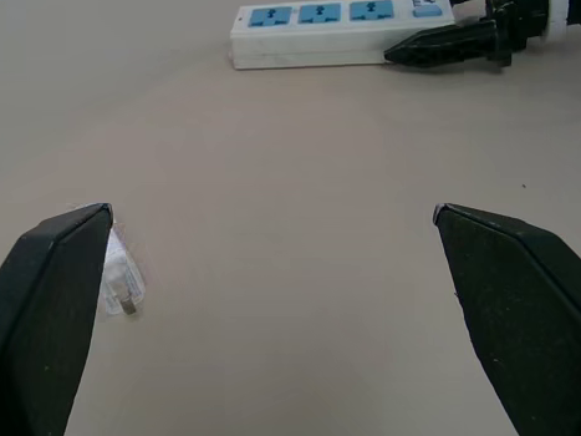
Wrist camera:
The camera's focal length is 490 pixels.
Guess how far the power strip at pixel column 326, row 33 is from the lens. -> Around 0.385 m.
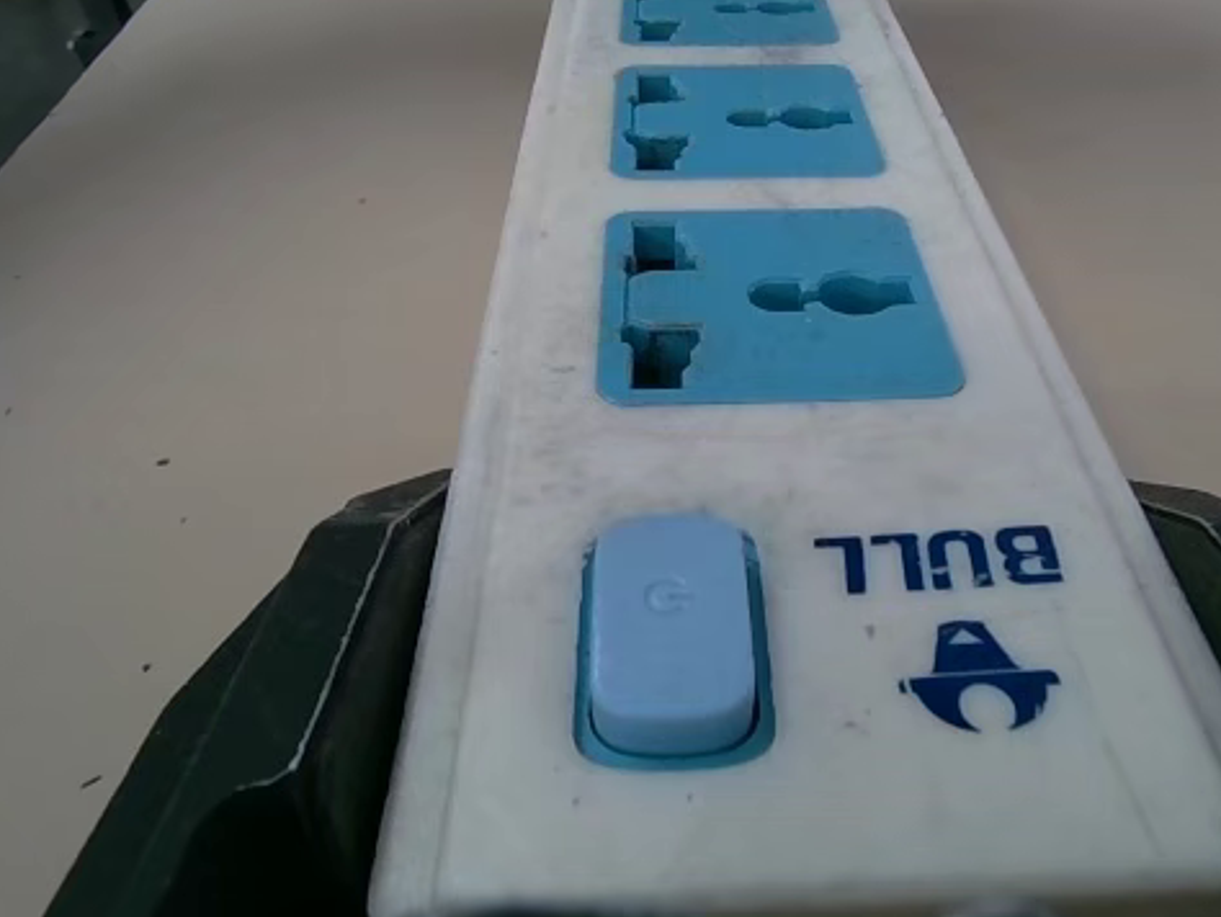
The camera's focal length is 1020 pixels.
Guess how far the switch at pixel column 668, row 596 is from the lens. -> Around 0.067 m.
